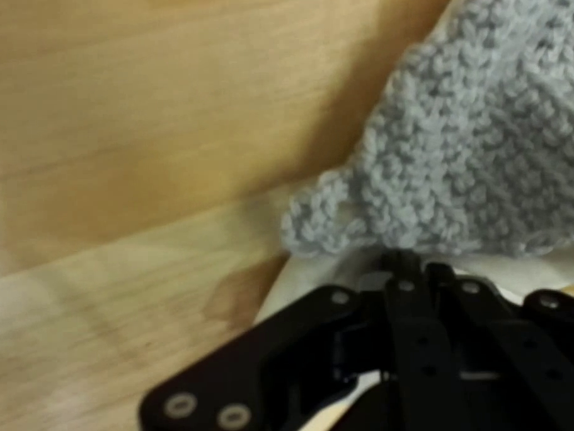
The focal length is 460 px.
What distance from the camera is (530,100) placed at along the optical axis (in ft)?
0.420

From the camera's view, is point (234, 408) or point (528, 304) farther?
point (528, 304)

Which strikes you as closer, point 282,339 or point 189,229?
point 282,339

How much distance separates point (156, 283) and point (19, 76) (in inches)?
2.61

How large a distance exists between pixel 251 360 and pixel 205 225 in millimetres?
52

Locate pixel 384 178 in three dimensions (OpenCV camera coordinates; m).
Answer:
(0.028, -0.011, 0.132)

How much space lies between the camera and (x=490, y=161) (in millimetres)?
136

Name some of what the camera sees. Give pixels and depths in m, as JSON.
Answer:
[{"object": "cloth", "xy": [493, 147], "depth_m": 0.135}]

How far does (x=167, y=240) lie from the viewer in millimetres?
135

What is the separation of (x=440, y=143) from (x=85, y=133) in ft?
0.305

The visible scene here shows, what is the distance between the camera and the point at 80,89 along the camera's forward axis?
106mm

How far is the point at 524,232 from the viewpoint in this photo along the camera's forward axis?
0.447 feet

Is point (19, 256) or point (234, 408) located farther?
point (19, 256)

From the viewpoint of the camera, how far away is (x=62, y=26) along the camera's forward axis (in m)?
0.098

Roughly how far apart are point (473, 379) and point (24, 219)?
0.359ft

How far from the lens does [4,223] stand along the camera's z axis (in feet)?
0.384

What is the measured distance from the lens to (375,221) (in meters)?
0.135

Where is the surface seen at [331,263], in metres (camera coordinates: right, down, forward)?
(0.014, 0.015, 0.146)
